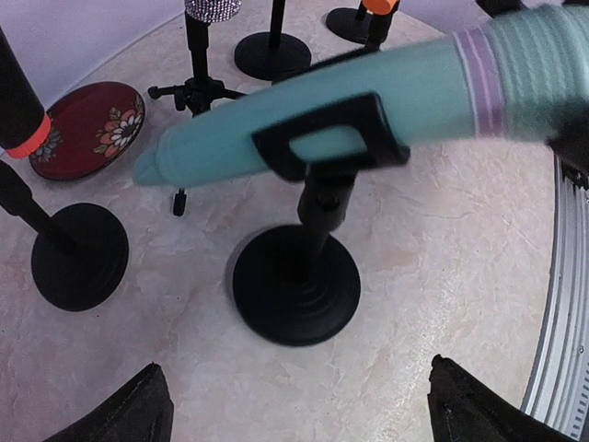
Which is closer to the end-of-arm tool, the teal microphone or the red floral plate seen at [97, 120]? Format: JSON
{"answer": "teal microphone"}
